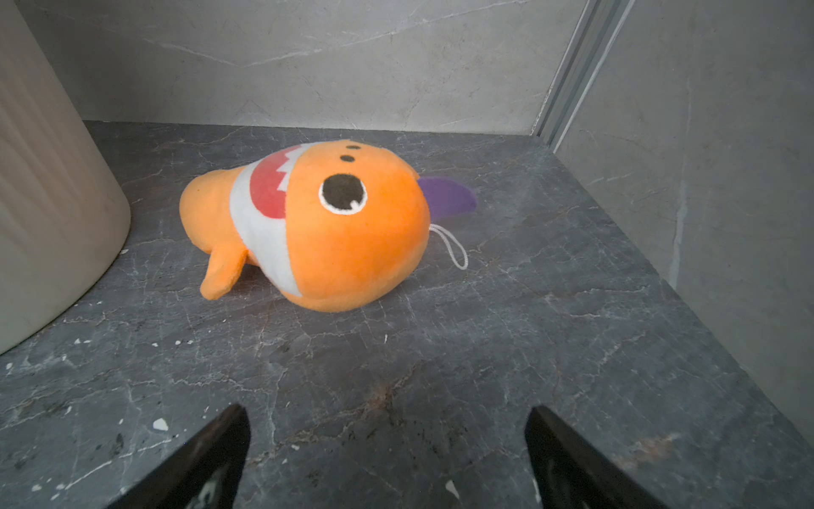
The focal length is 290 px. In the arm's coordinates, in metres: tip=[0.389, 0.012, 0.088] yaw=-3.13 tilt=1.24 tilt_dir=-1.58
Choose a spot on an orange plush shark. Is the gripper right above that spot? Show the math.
Orange plush shark: pixel (326, 213)
Going straight down, the gripper lands at: (373, 467)
Offset right in the image ≈ -0.031 m
Offset up in the image ≈ 0.083 m
Image right, in the arm's axes = (cos(yaw), sin(yaw)) = (cos(-3.13), sin(-3.13)) = (-1.000, -0.012)
Image up, in the arm's axes = (-sin(yaw), cos(yaw)) = (0.012, -1.000)
Move = offset right × image right + offset up × image up = -0.031 × (-1.000, -0.012) + 0.083 × (0.012, -1.000) = (0.032, -0.083) m
Goal = tip + move = (0.389, 0.012) + (0.032, -0.083) = (0.421, -0.071) m
Distance to move = √(0.032² + (-0.083)²) = 0.089 m
Lined up (within 0.02 m)? 0.089 ≥ 0.02, so no
